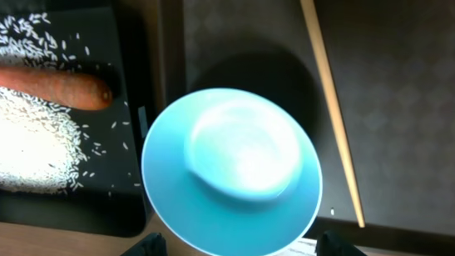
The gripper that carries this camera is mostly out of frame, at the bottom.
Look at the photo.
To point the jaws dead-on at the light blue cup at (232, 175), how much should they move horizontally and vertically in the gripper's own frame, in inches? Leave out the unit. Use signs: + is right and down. -0.2, 1.7
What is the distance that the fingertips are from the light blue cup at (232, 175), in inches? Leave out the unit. 4.9
